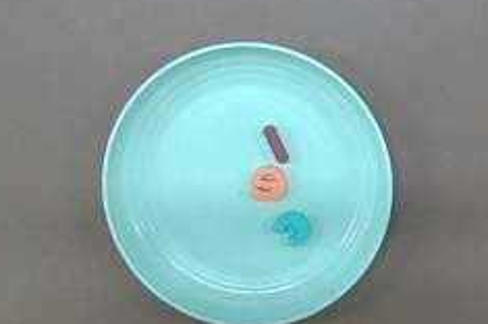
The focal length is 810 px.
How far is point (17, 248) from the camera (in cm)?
58.2
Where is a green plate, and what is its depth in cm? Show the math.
Pixel: (198, 237)
Endpoints: (102, 185), (391, 185)
Apparent size = 391 - 102 = 289 px
True size ≈ 19.6 cm
Depth = focal length × true size / apparent size = 810 × 19.6 / 289 = 54.9 cm
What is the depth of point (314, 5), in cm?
55.3
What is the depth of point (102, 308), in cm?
58.4
